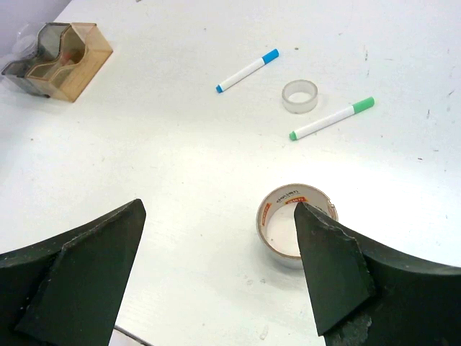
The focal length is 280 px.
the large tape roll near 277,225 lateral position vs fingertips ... Right: 0.063 meters
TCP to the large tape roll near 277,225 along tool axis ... 0.090 meters
